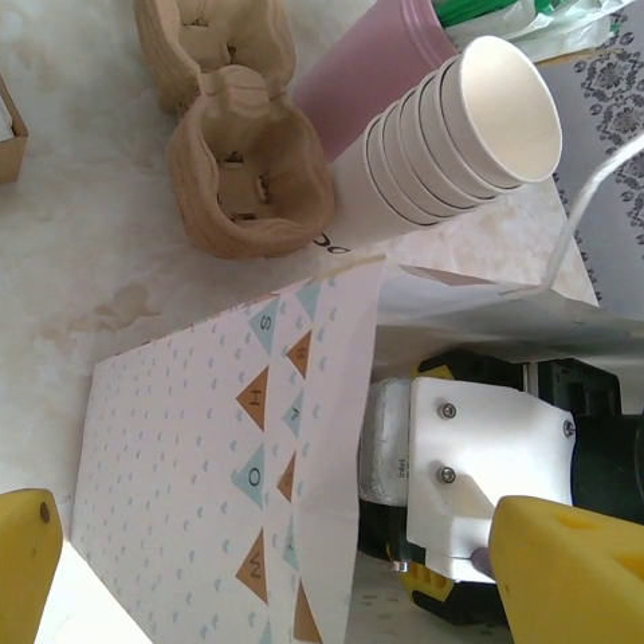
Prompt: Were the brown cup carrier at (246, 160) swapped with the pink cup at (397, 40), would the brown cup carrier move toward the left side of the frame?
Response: no

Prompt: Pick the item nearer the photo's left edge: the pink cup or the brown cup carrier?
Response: the brown cup carrier

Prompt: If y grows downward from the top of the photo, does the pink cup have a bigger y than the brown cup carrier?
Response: no

